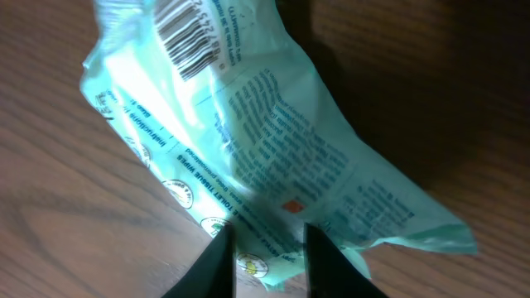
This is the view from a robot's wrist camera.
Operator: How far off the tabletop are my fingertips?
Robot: 2.6 cm
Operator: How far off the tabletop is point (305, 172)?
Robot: 2.6 cm
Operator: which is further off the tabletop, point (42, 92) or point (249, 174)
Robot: point (249, 174)
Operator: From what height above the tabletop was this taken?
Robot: 10.6 cm
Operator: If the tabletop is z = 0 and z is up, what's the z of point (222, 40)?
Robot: 2.8 cm
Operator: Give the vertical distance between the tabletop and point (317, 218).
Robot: 2.8 cm
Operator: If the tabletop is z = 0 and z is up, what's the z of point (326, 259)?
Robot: 4.8 cm
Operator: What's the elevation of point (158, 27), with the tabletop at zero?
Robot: 3.1 cm
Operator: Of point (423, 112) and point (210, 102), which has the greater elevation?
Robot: point (210, 102)
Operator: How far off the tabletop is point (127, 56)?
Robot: 3.0 cm
